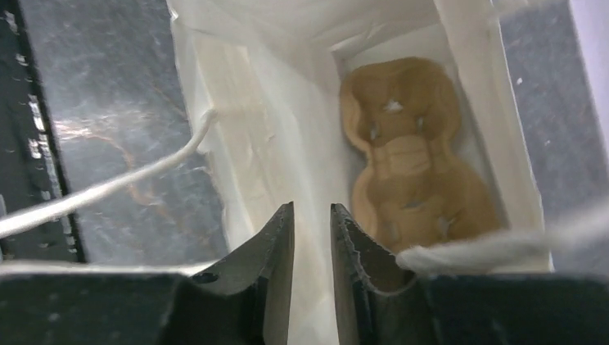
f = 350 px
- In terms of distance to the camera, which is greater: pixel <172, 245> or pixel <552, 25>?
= pixel <552, 25>
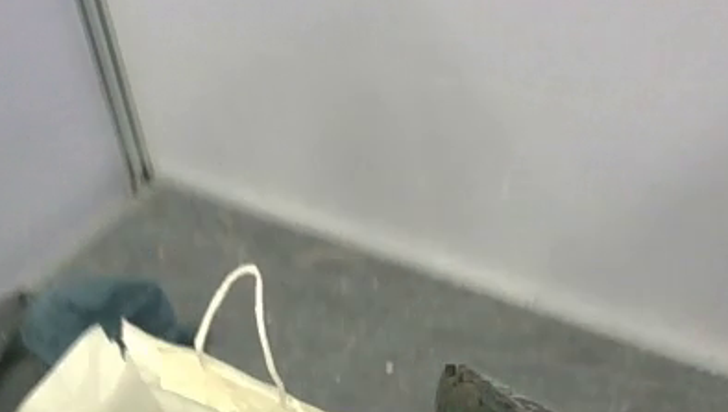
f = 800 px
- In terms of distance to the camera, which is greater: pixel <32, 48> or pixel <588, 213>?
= pixel <32, 48>
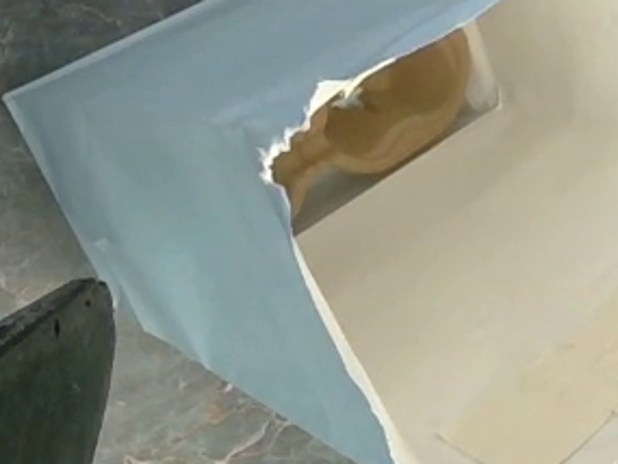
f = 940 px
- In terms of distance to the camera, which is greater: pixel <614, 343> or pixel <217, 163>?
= pixel <614, 343>
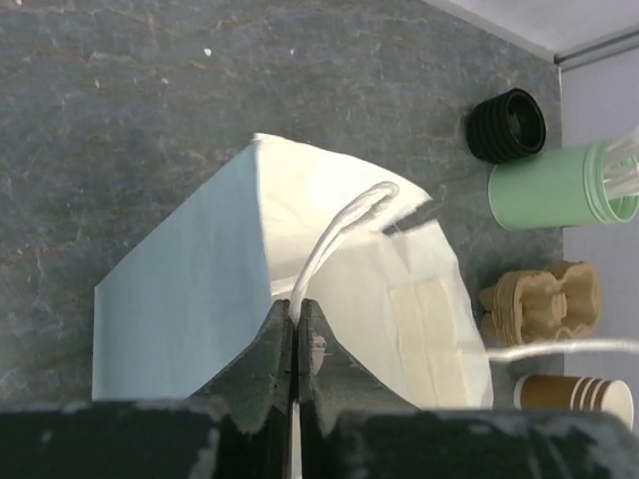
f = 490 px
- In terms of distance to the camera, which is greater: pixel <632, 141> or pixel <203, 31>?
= pixel <632, 141>
